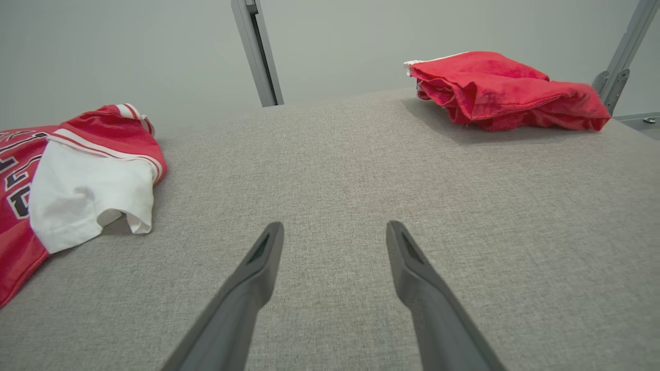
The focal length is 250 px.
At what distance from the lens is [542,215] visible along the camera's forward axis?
17.4cm

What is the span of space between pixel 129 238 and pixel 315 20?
64.1 centimetres

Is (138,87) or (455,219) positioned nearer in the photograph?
(455,219)

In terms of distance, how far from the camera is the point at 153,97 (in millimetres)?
709

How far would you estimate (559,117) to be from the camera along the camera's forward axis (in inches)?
9.36

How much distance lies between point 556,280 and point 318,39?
2.282 feet

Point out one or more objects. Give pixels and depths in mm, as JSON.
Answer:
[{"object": "metal post", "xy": [258, 51], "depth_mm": 658}, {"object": "red jersey", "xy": [111, 135], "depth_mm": 269}, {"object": "folded red garment", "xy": [505, 89], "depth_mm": 215}]

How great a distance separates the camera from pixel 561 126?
0.834 ft

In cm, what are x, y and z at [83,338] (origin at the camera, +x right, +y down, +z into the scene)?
(-15.0, 8.1, 14.7)

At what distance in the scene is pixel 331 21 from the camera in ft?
2.010

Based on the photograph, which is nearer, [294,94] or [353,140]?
[353,140]

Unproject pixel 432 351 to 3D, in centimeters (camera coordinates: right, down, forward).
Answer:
(2.6, 3.7, 6.4)

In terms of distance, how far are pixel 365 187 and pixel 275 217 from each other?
3.02 inches

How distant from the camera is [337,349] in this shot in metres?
0.129

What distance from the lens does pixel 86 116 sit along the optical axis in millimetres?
262

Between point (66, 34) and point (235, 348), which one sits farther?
point (66, 34)

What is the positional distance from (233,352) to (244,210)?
0.155 m

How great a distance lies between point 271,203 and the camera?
208 mm
